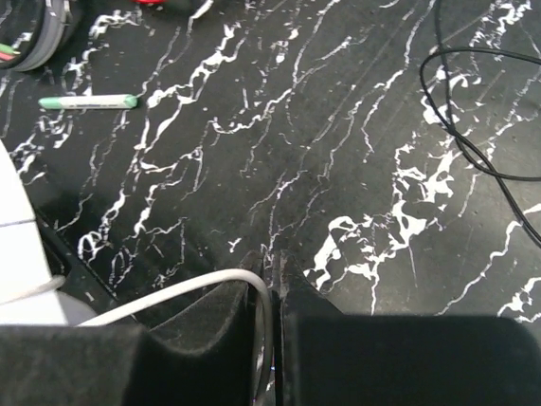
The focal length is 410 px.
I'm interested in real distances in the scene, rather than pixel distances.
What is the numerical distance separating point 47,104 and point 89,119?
0.05m

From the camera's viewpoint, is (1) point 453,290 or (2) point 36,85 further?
(2) point 36,85

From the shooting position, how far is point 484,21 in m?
0.28

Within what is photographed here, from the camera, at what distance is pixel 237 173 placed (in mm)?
364

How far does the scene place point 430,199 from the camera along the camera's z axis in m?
0.30

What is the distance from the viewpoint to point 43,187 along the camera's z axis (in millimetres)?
463

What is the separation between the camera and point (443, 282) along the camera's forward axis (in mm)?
294

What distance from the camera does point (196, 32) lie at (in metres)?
0.38

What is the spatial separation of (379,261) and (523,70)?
6.60 inches

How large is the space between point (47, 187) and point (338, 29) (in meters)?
0.35

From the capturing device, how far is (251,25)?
0.36 m

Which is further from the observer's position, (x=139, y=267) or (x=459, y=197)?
(x=139, y=267)

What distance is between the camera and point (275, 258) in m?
0.35

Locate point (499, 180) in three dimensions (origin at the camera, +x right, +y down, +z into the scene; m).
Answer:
(0.159, -0.015, 0.277)

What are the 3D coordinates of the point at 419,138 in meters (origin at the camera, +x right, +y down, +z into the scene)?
(0.111, -0.048, 0.301)

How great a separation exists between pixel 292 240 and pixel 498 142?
17.1 cm

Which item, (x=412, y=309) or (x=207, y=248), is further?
(x=207, y=248)
